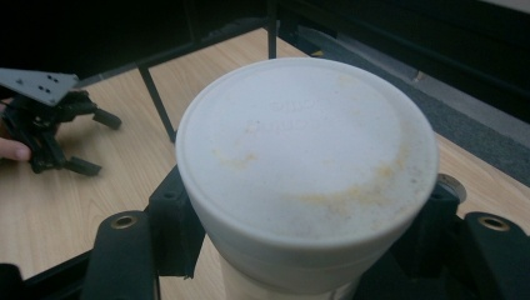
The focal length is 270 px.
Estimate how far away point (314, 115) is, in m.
0.071
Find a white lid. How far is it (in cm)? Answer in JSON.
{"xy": [308, 148], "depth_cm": 6.4}
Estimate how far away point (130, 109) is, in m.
0.466
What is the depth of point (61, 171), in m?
0.380
